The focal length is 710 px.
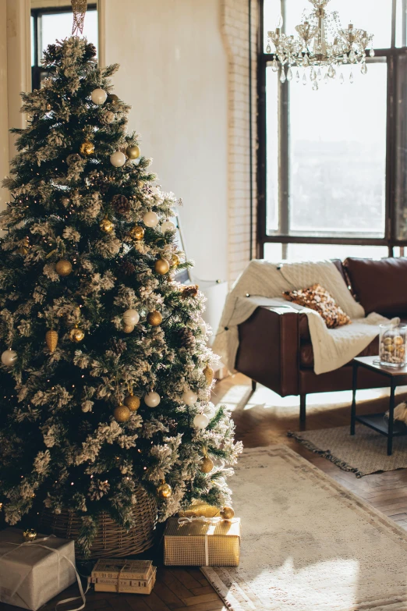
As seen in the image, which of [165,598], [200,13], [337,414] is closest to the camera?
[165,598]

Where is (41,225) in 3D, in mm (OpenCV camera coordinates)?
(-565, -278, 2482)

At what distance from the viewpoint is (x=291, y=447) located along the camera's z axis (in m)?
3.90

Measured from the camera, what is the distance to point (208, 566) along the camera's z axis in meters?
2.65

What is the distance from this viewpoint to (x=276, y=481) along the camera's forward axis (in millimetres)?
3430

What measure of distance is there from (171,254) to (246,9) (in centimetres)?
406

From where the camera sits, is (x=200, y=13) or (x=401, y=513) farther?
(x=200, y=13)

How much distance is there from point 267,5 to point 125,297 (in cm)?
454

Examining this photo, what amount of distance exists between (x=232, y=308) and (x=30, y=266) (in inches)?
95.9

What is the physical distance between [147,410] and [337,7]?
4.53 m

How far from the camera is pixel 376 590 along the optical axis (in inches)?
97.3

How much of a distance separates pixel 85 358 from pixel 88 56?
3.64 ft

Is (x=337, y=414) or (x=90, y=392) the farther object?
(x=337, y=414)

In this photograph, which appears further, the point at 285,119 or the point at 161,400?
the point at 285,119

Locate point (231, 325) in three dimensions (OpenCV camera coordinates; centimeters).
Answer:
(19, 14, 481)

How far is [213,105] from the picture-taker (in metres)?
5.69

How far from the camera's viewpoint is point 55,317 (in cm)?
248

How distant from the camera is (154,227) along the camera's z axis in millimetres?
2719

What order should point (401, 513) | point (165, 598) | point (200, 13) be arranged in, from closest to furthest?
1. point (165, 598)
2. point (401, 513)
3. point (200, 13)

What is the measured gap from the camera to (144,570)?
8.18 feet

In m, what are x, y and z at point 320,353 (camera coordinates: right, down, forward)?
(0.70, 0.29, 4.26)

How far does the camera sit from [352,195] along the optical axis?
6.18 m

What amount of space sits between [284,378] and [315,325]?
37cm
